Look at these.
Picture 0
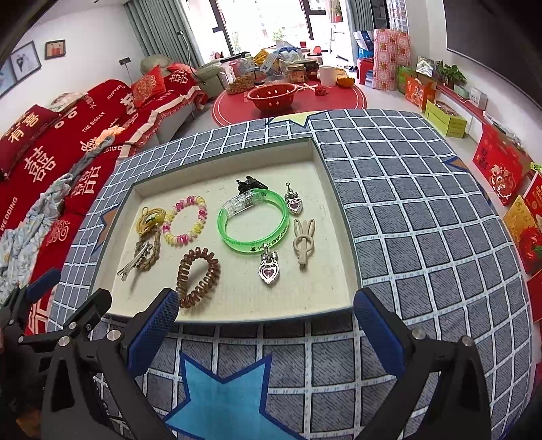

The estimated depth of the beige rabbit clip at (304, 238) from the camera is 0.196 metres.
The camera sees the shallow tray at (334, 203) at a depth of 0.197 metres.
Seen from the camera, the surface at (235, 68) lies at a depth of 0.950 metres.
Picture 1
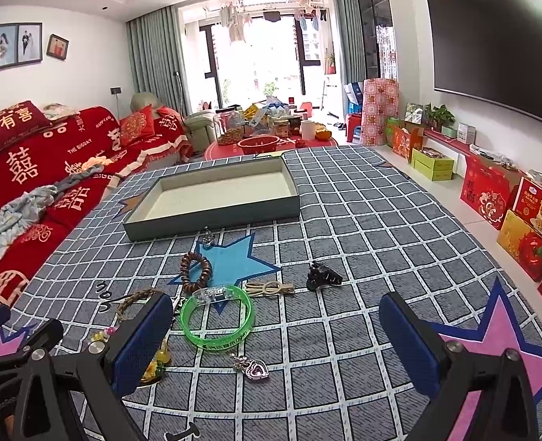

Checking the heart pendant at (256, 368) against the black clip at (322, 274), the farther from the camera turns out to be the black clip.
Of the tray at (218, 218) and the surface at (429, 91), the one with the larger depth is the surface at (429, 91).
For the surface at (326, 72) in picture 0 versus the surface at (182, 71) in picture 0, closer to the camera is the surface at (326, 72) in picture 0.
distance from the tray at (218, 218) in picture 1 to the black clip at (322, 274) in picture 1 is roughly 0.184 metres
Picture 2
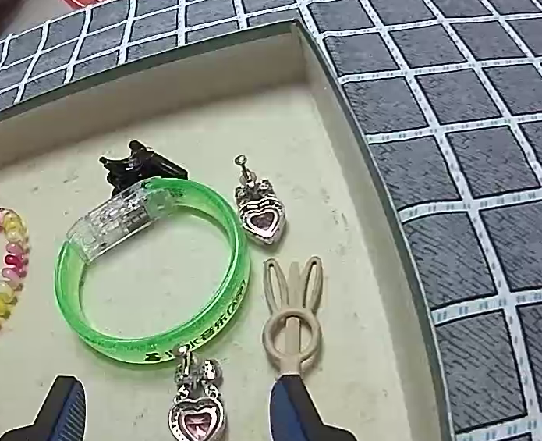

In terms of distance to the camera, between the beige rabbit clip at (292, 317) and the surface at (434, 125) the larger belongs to the surface at (434, 125).
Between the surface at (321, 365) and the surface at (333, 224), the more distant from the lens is the surface at (333, 224).
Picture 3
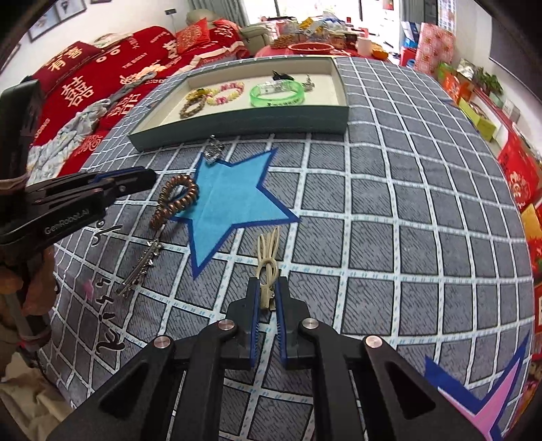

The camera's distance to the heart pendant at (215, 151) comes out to 0.212 metres.
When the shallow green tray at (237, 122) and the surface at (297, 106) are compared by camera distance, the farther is the shallow green tray at (237, 122).
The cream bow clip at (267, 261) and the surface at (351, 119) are 0.190 metres apart.
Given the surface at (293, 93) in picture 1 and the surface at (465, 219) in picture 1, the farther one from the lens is the surface at (293, 93) in picture 1.
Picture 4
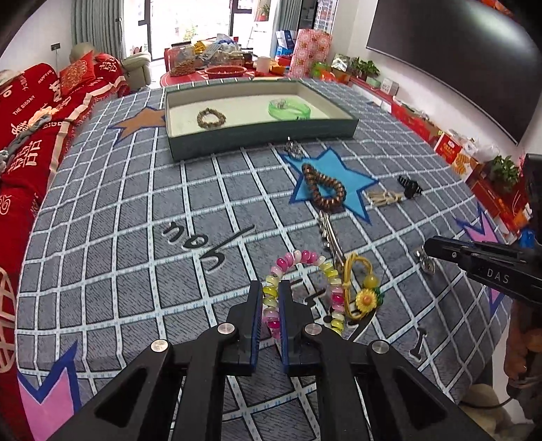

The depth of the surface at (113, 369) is 0.097 metres.
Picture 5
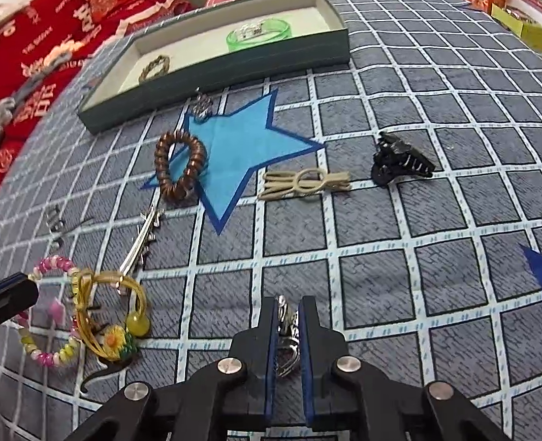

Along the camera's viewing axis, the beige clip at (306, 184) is 0.176 metres out.
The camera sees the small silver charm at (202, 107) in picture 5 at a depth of 0.254 metres.
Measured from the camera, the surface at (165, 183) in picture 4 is 0.217 metres away.
